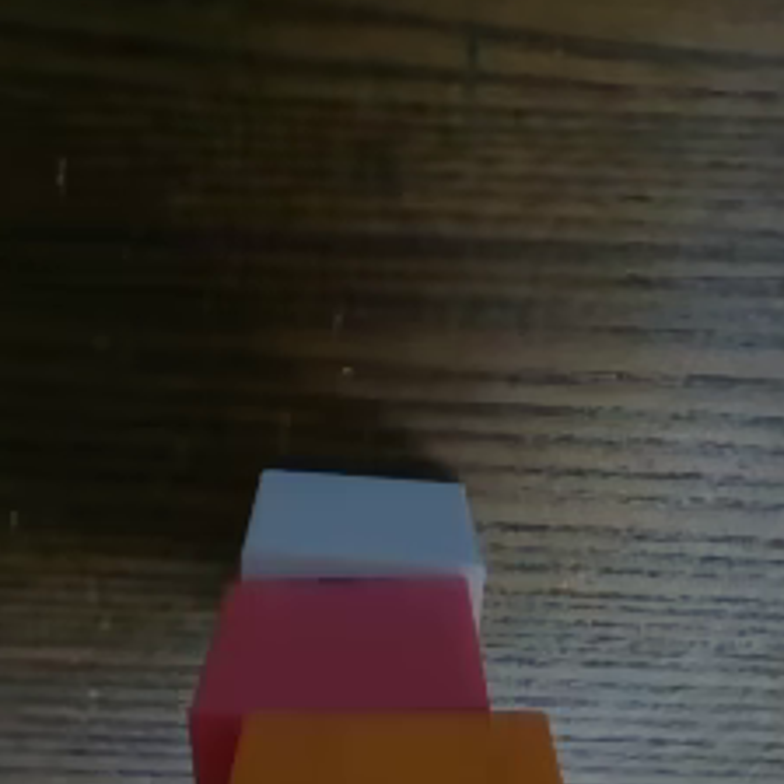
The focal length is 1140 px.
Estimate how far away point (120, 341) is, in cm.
13.7
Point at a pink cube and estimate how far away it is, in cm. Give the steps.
Pixel: (327, 642)
Edges: (192, 715), (484, 686)
Size in the image = √((484 − 192)² + (715 − 686)²) = 293 px
Actual size ≈ 2.6 cm
Distance = focal length × actual size ÷ size in the image = 1140 × 2.6 ÷ 293 = 10.1 cm
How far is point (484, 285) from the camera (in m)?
0.137
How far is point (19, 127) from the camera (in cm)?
12.9
